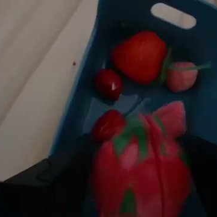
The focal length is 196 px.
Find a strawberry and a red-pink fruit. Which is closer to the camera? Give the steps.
Strawberry: at (138, 56), depth ≈ 13.8 cm
Red-pink fruit: at (138, 160), depth ≈ 8.6 cm
Compare the depths: 8.6 < 13.8
Closer to the camera: red-pink fruit
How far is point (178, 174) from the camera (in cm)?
8.5
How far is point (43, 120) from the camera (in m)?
0.146
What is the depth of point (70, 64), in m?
0.159
